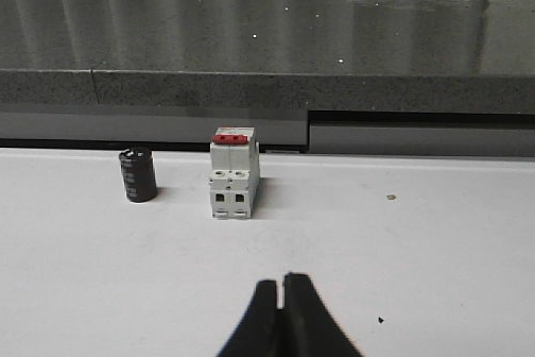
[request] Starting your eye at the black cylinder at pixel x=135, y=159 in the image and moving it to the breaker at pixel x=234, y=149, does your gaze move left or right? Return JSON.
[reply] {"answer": "right"}
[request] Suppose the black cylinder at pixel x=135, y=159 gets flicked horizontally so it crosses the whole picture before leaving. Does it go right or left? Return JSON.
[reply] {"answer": "right"}
